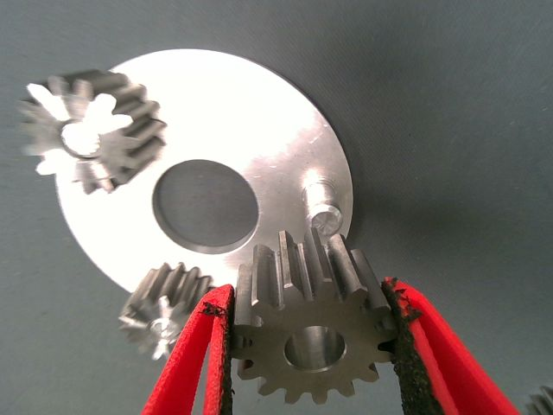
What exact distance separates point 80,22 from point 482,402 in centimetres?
17.2

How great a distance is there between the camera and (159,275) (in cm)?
16.3

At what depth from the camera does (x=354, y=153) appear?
5.87 inches

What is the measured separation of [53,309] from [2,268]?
0.036m

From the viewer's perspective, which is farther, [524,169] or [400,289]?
[524,169]

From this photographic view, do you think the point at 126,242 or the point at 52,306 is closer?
the point at 126,242

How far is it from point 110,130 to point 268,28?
0.234 ft

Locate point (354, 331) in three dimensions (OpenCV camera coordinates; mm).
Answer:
(18, 32, 81)

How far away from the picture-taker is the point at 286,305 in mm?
77

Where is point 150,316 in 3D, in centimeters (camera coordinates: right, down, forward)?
(-6.0, 5.2, 15.1)

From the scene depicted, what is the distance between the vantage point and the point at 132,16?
0.128 m

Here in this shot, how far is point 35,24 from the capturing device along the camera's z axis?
12.9 cm

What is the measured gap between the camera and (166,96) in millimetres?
135

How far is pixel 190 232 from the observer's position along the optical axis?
170 millimetres

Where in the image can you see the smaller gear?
[312, 327]

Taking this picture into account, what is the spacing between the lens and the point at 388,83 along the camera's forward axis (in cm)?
13.8

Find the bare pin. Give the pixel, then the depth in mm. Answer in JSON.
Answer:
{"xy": [324, 204], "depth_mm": 141}

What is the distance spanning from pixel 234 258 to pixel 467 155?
12.2 cm

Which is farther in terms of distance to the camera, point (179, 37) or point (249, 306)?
point (179, 37)
